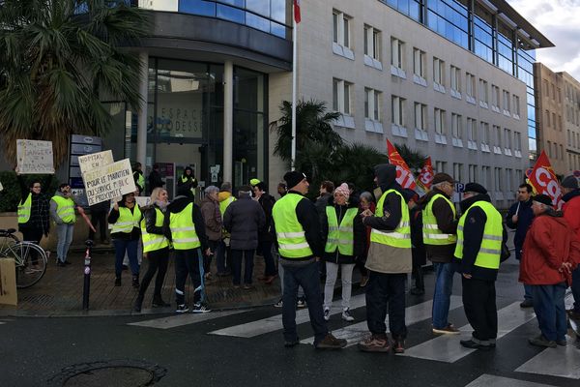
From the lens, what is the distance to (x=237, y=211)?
910cm

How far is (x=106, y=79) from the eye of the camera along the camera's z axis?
1384 centimetres

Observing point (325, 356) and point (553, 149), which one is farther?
point (553, 149)

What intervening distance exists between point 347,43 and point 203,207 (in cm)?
1840

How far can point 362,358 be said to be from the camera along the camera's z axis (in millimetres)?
5137

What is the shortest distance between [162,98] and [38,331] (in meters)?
15.1

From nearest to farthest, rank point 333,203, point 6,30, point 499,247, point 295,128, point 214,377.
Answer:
point 214,377 < point 499,247 < point 333,203 < point 6,30 < point 295,128

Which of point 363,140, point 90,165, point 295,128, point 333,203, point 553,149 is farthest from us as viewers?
point 553,149

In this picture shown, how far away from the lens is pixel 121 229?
918cm

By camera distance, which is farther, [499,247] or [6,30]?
[6,30]

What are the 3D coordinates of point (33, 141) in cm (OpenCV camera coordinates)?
(-558, -113, 1128)

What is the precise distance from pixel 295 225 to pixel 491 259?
208 centimetres

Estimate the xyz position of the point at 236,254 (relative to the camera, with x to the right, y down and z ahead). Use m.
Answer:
(-0.95, 1.08, 9.16)

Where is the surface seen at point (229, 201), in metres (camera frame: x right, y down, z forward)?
(-1.20, 0.16, 10.26)

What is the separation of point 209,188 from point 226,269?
2.20 m

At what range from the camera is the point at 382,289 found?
5430mm

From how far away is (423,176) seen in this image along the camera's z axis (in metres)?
17.8

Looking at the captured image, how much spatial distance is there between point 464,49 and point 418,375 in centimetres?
3666

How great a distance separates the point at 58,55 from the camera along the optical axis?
1330 centimetres

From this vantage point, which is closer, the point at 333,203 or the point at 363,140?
the point at 333,203

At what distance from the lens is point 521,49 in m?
50.4

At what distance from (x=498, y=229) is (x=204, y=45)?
15.5 meters

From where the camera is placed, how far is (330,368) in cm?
482
